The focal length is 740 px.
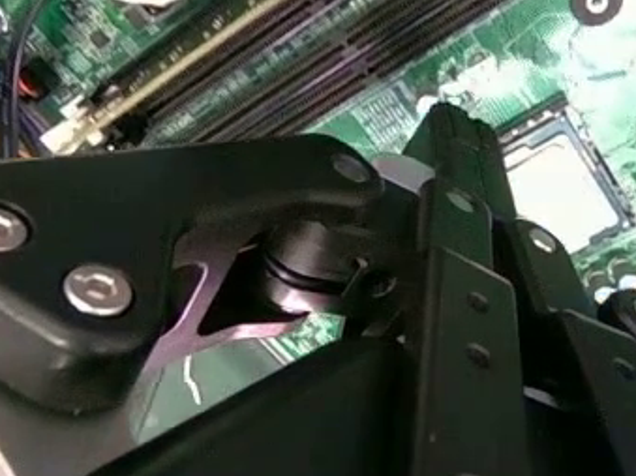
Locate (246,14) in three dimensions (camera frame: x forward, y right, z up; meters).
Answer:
(0.135, -0.013, 0.041)

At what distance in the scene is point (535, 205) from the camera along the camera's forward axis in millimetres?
185

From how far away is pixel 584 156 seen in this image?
0.581ft

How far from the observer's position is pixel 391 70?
0.172 m

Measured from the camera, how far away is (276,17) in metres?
0.165

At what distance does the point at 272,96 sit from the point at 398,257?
0.083 meters

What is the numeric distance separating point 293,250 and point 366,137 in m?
0.083

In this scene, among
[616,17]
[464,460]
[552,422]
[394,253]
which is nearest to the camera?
[464,460]

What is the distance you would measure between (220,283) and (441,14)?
0.091 m

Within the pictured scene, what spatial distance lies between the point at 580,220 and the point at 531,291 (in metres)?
0.085

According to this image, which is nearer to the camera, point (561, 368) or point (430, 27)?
point (561, 368)

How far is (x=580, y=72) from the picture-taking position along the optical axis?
0.170 metres

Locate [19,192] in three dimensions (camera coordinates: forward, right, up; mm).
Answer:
(82, -31, 5)

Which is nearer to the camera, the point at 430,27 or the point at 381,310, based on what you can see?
the point at 381,310

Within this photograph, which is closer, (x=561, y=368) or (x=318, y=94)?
(x=561, y=368)

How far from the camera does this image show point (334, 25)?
0.170m

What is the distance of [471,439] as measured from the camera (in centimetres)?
7.1

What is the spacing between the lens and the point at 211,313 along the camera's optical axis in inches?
4.24

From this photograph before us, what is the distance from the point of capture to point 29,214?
8.0 cm

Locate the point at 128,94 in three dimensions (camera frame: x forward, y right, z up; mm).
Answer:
(153, -38, 29)

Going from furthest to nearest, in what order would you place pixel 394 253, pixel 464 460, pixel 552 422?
pixel 394 253 → pixel 552 422 → pixel 464 460

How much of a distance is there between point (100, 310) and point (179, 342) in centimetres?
2.8

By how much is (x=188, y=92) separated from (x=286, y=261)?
0.271 ft
